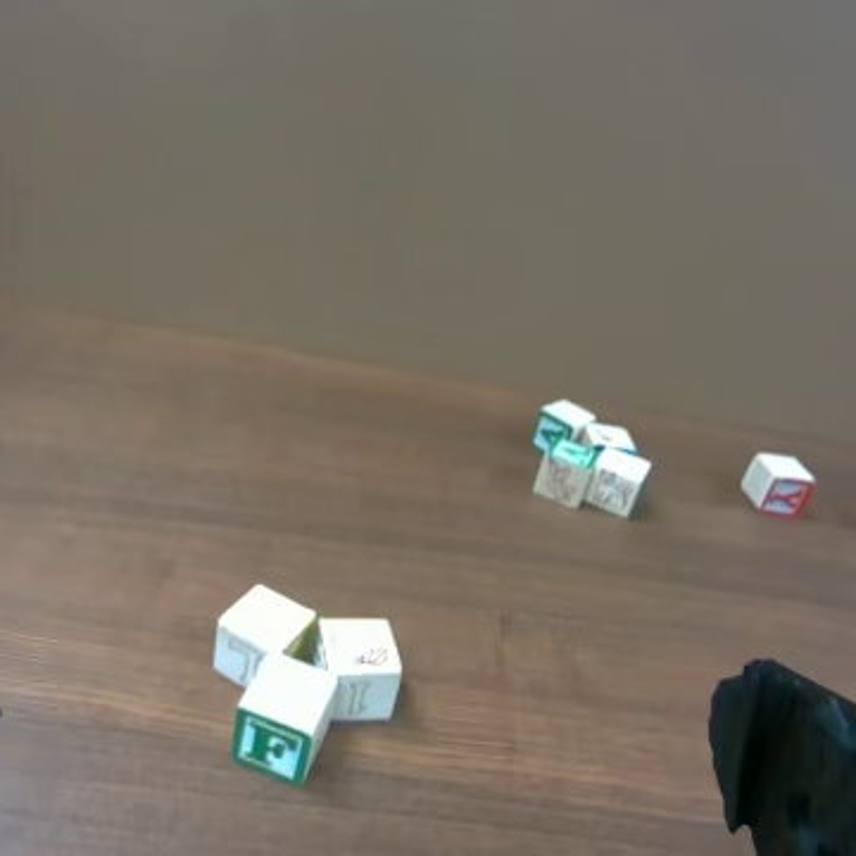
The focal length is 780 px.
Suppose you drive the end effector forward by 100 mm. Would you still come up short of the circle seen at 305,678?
Yes.

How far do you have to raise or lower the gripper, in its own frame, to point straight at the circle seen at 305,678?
138 mm down.

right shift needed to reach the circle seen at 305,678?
No.

